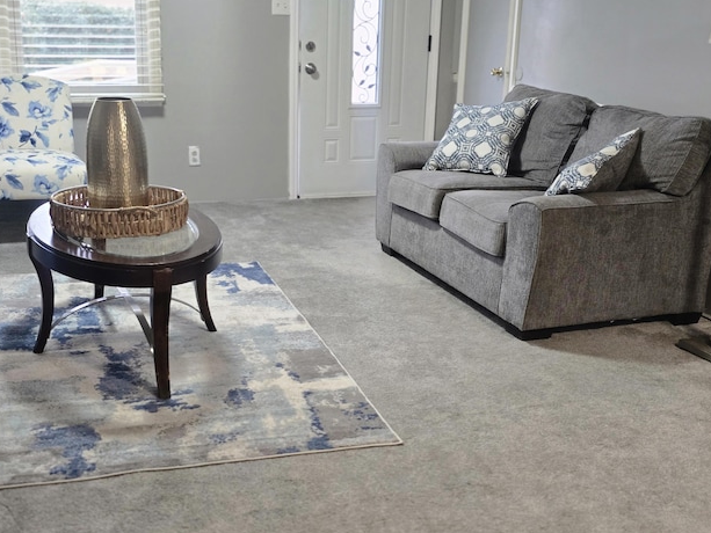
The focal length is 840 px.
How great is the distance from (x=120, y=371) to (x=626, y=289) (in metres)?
1.99

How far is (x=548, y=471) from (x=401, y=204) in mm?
2029

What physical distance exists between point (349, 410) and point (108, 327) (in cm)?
113

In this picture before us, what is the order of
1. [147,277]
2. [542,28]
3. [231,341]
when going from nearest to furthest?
1. [147,277]
2. [231,341]
3. [542,28]

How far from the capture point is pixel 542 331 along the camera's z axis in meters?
3.33

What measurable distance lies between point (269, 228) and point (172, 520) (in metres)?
2.99

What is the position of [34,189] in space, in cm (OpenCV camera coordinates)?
(-161, -39, 420)

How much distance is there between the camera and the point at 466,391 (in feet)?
9.33

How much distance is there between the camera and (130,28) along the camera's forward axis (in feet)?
16.7

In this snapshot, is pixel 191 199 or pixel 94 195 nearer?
pixel 94 195

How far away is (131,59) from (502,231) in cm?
290

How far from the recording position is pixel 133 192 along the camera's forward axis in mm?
2802

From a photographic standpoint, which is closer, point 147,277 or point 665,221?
point 147,277

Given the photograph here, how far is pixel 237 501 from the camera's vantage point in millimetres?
2136

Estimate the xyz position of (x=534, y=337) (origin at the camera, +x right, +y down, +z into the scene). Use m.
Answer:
(0.71, 0.28, 3.32)

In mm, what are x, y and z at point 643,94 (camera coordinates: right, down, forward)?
(1364, -817, 3983)

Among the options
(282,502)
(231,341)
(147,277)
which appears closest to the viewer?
(282,502)

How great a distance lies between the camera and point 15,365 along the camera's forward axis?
9.40 ft

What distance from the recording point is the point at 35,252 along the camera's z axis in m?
2.82

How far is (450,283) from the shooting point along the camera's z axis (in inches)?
150

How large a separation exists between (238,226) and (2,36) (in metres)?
1.73

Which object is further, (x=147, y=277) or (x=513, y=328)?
(x=513, y=328)

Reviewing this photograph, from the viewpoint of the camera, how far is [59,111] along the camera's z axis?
4.66 m
